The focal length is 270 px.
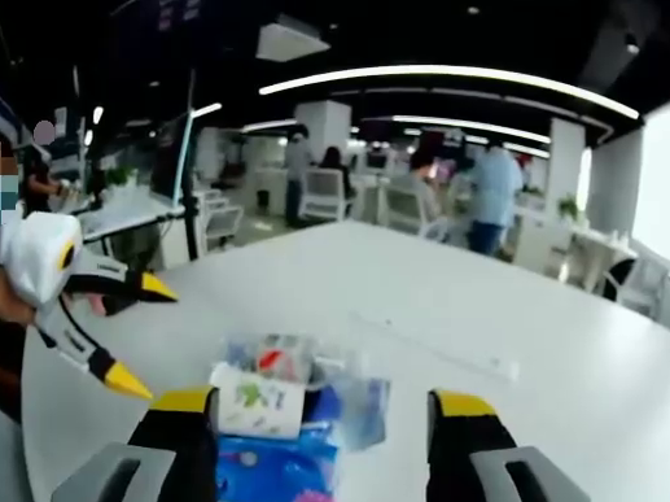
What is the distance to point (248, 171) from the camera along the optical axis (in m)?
4.54

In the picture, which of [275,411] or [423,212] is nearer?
[275,411]

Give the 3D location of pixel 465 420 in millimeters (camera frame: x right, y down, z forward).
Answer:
(44, 55, 71)

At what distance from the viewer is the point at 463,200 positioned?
2927mm

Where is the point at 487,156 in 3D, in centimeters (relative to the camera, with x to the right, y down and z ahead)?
(139.8, -87.9, 213.1)

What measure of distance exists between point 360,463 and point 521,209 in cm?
298.6

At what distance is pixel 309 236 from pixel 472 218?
2.09 m

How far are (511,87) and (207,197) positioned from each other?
4763 millimetres

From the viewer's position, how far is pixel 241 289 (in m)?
0.54

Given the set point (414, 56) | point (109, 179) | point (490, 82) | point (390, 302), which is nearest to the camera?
point (390, 302)

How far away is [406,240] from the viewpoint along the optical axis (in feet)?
3.08

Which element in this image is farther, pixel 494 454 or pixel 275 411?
pixel 275 411

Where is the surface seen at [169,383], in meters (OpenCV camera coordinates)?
(-0.214, 0.169, 0.278)

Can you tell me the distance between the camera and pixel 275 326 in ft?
1.41

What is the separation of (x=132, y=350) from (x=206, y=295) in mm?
203

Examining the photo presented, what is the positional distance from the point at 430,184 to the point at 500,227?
796 mm

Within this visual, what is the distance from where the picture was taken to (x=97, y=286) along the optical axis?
0.19m

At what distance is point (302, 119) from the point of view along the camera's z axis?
4696 millimetres

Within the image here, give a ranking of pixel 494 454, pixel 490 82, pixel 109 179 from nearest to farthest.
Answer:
pixel 494 454
pixel 109 179
pixel 490 82

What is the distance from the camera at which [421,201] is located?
2206 mm

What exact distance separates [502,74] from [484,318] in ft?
12.88

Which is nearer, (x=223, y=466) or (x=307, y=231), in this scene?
(x=223, y=466)

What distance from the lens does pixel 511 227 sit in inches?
96.86
